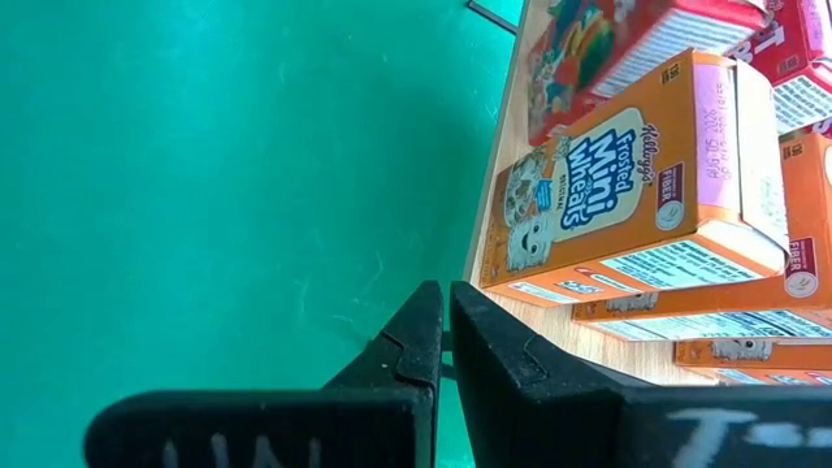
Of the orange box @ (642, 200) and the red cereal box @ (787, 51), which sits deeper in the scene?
the red cereal box
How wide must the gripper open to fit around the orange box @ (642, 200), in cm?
around 7.9 centimeters
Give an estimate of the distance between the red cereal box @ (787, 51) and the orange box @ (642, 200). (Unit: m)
around 0.125 meters
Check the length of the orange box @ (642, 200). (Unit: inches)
around 5.0 inches
